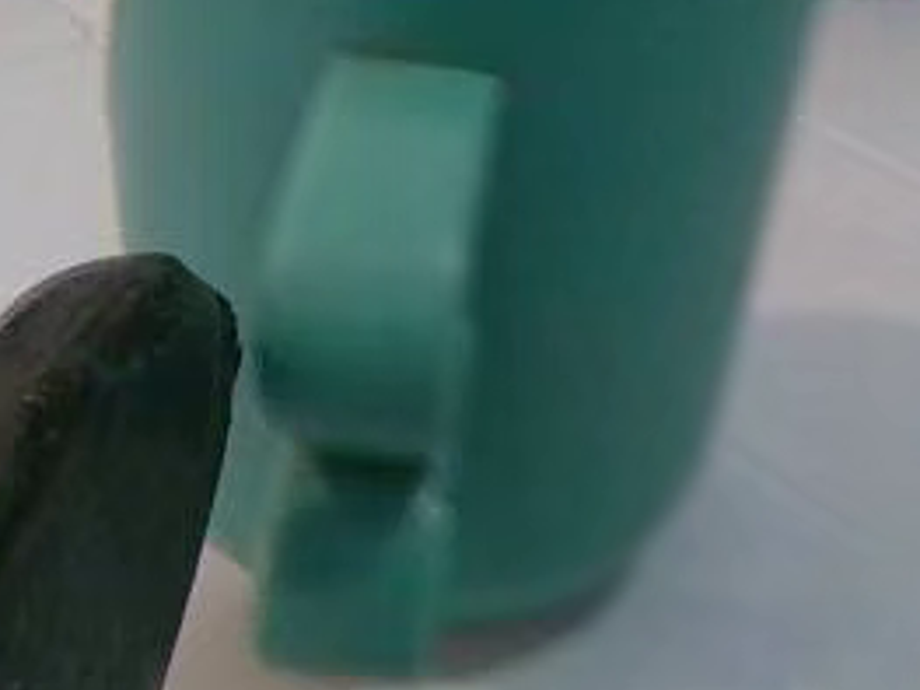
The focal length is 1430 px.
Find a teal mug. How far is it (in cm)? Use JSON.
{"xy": [460, 29], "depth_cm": 12.8}
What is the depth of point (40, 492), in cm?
6.8
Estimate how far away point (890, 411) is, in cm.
24.0
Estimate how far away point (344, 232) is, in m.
0.109
